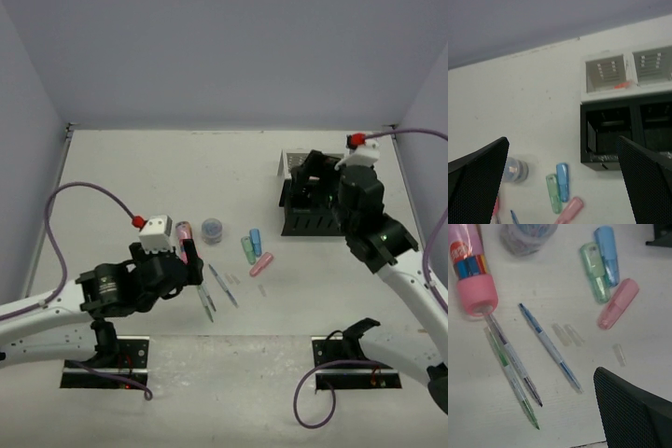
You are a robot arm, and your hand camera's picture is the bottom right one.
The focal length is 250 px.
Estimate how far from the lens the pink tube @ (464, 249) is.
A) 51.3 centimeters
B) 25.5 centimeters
B
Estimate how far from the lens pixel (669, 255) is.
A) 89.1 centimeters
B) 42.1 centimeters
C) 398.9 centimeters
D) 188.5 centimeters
B
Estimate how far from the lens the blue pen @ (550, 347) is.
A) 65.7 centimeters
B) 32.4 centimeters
B
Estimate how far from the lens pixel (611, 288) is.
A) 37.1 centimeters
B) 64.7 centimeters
A
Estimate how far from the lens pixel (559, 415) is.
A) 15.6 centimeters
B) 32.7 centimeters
B
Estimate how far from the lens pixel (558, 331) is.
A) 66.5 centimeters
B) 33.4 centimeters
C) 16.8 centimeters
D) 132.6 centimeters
B
